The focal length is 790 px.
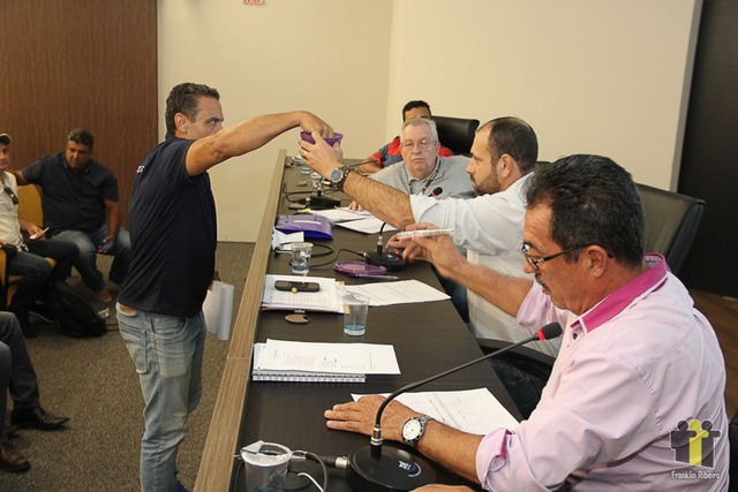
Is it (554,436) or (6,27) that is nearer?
(554,436)

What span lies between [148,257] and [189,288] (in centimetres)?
17

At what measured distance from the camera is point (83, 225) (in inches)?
206

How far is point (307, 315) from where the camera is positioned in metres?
2.35

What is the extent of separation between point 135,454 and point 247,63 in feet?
14.3

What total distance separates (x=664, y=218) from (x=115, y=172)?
522cm

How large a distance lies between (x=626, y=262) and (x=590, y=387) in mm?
253

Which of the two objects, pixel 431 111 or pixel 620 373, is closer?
pixel 620 373

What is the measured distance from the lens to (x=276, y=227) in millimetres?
3410

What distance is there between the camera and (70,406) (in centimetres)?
358

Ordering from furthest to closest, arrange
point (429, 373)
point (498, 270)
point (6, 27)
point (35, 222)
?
point (6, 27), point (35, 222), point (498, 270), point (429, 373)

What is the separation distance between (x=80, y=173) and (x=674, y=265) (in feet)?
13.0

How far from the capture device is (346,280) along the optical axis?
2.76 meters

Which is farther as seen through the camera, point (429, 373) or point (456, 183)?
point (456, 183)

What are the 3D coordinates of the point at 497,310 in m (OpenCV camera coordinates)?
(0.45, 0.23, 2.77)

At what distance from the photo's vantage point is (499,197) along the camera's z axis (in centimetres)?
282

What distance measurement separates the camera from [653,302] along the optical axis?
1.39 metres

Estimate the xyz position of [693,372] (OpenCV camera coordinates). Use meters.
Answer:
(0.55, 0.21, 1.32)

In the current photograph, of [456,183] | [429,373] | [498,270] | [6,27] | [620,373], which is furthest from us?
[6,27]

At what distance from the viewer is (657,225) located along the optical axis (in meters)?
2.58

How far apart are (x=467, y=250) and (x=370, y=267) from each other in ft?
1.56

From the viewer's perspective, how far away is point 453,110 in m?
5.83

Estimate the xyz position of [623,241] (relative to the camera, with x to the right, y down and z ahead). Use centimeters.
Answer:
(45, -1, 140)
